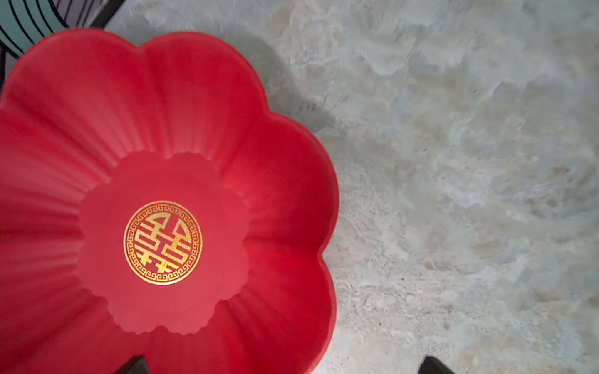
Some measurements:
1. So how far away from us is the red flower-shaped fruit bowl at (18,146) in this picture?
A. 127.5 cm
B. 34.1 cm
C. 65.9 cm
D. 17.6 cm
D
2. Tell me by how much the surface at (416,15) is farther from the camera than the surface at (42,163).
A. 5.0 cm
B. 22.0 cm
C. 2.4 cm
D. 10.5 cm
A
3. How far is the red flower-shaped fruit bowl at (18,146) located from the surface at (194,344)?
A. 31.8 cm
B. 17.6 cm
B
